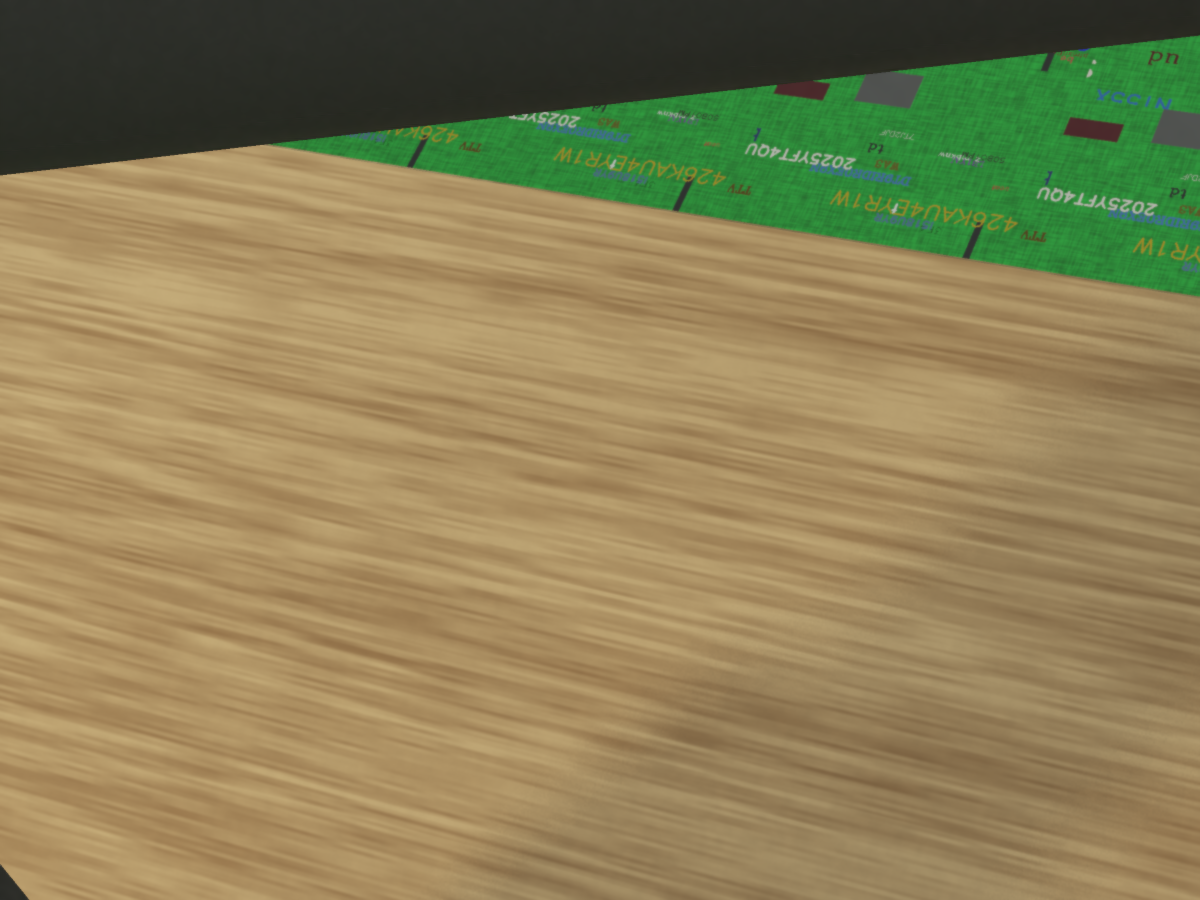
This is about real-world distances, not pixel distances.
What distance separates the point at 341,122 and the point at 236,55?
2.5 centimetres

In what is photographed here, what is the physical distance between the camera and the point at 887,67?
372 millimetres

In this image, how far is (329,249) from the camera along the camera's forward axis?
87.2 cm

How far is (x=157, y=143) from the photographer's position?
340 millimetres

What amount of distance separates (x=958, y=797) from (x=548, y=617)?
12.4 centimetres

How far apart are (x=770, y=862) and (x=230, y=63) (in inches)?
16.78

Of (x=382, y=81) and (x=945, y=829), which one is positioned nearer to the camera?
(x=382, y=81)

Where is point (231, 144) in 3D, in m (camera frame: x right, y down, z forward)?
(-0.043, -0.036, 0.349)

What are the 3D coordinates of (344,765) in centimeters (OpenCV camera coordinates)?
(-6.6, 8.1, 76.8)

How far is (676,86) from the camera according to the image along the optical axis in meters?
0.360

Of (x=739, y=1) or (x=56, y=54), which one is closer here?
(x=56, y=54)

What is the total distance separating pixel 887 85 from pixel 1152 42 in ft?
0.563

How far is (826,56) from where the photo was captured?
1.169ft

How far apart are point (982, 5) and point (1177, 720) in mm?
386

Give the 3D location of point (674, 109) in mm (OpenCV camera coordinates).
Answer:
(50, -227, 1979)

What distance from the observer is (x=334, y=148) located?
2043 millimetres

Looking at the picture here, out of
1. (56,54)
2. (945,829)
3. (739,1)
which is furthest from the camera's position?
(945,829)

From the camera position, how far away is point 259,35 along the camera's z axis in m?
0.322

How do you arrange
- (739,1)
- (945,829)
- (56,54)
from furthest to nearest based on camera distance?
(945,829) → (739,1) → (56,54)

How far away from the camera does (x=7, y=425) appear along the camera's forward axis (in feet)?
2.845

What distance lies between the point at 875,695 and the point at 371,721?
0.133 m

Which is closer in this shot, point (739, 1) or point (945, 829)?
point (739, 1)

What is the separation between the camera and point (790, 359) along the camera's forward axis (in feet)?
2.637
